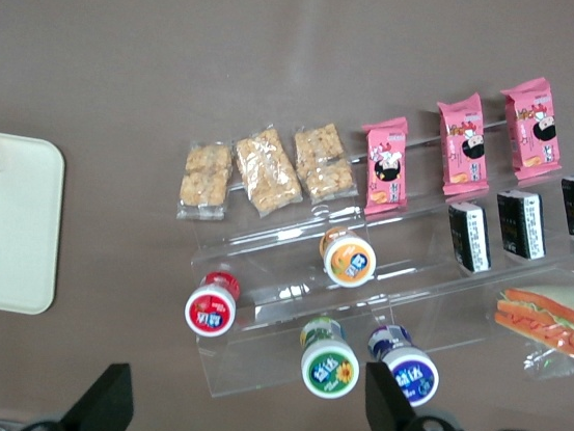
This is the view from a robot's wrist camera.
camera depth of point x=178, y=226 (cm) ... 60
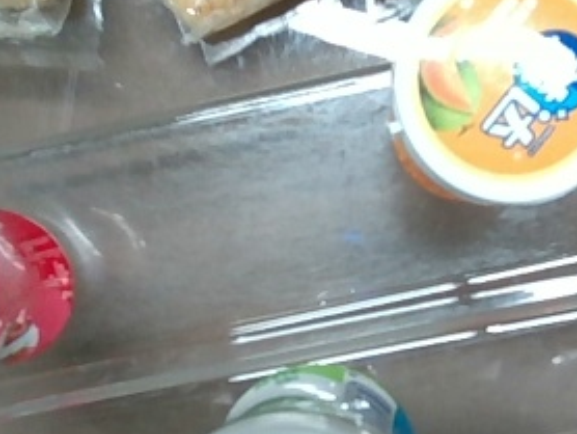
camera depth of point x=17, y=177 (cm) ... 37
